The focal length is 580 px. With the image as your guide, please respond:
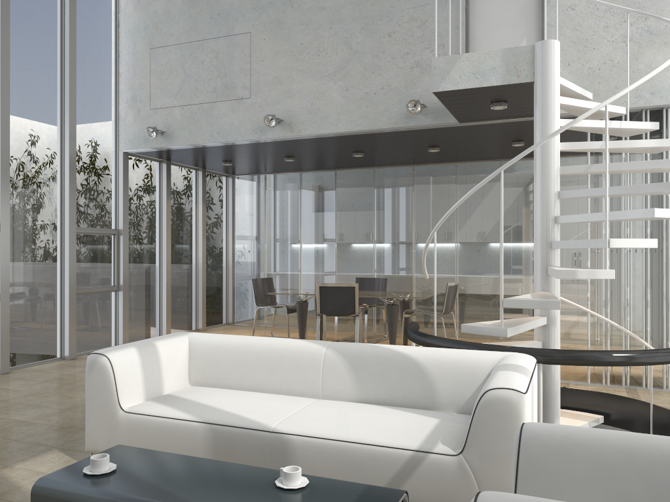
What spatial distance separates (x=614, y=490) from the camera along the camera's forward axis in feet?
6.06

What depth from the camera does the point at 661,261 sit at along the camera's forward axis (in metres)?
5.58

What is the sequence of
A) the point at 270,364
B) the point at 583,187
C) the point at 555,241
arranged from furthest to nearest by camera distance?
the point at 583,187 > the point at 555,241 > the point at 270,364

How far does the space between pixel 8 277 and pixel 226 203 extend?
15.1ft

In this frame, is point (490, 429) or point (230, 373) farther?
point (230, 373)

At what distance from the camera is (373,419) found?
10.5ft

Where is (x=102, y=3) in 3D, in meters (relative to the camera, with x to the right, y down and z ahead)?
(-3.09, -3.29, 7.72)

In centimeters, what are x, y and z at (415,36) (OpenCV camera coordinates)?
(89, -235, 636)

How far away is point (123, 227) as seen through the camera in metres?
7.92

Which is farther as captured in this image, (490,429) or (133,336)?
(133,336)

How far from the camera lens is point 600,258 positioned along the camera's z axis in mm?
5855

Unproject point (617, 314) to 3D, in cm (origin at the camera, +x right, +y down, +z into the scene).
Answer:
(288, 65, 591)

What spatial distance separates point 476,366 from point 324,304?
13.4ft

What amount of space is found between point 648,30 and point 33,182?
6.71m

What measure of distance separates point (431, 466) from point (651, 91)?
178 inches

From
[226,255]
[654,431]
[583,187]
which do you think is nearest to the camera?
[654,431]

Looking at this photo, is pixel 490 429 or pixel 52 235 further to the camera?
pixel 52 235

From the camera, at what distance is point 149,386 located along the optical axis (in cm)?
372

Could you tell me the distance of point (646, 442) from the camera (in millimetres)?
1862

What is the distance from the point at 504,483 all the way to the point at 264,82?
5683mm

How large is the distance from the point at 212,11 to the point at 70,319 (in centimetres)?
423

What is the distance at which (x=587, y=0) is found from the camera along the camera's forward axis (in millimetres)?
5707

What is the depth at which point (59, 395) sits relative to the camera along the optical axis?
530cm
